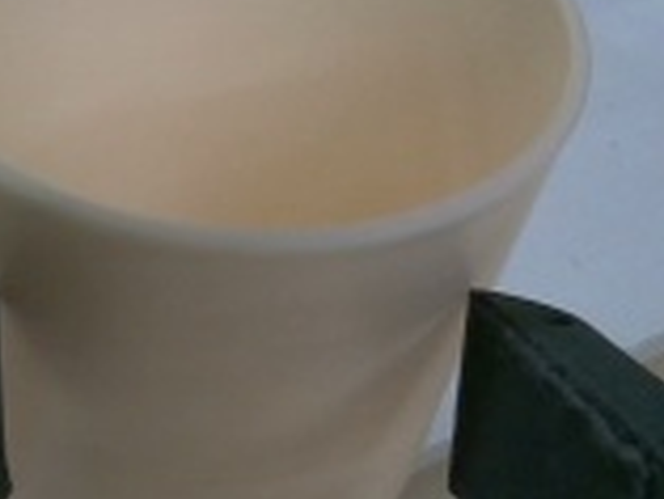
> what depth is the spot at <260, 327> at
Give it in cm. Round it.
9
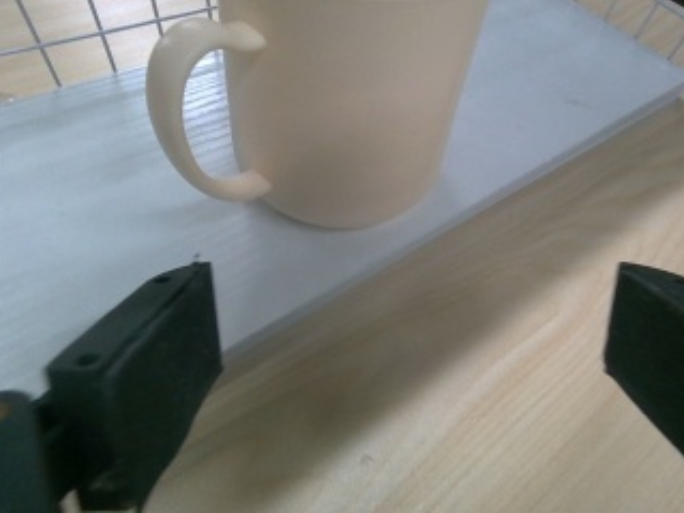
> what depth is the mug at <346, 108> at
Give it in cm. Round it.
13
